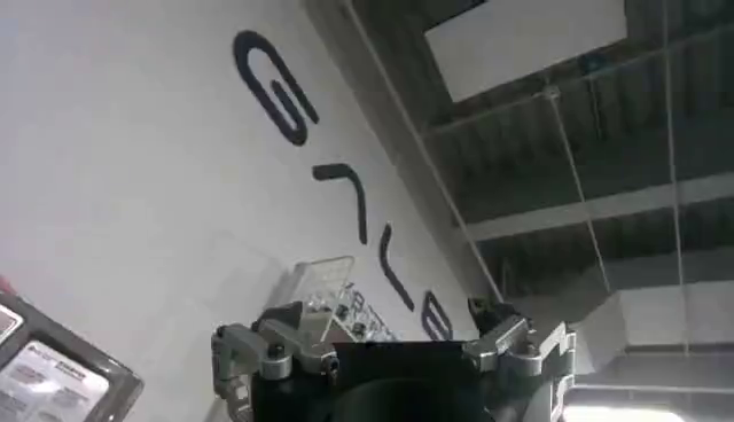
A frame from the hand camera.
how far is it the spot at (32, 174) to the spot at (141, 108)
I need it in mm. 364 mm
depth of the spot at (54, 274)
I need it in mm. 918 mm
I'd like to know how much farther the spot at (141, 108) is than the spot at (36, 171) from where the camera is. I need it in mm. 246 mm
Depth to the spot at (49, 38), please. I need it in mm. 1002 mm
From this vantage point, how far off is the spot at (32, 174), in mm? 918 mm
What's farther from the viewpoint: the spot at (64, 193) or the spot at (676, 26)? the spot at (676, 26)
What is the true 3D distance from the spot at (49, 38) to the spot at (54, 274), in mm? 627 mm
